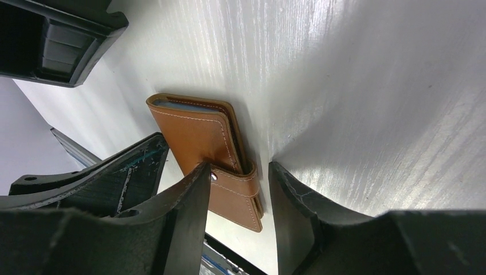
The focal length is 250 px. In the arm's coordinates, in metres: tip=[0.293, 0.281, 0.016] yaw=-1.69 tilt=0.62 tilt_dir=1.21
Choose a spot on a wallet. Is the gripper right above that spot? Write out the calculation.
Wallet: pixel (196, 120)
Where the gripper would land: (243, 161)
Offset right in the picture: about -0.030 m
Offset up in the picture: about 0.022 m
Picture right, in the arm's axes = (cos(yaw), sin(yaw)) = (cos(-1.69), sin(-1.69)) = (-0.119, -0.993)
Picture up, in the arm's axes = (-sin(yaw), cos(yaw)) = (0.993, -0.119)
Move = offset right * picture right + offset up * picture up = -0.030 * (-0.119, -0.993) + 0.022 * (0.993, -0.119) = (0.025, 0.027) m
Target = tip + move = (0.293, 0.281) + (0.025, 0.027) = (0.318, 0.308) m
Distance to move = sqrt(0.025^2 + 0.027^2) = 0.037 m
Lined up (within 0.02 m)? 0.037 >= 0.02, so no
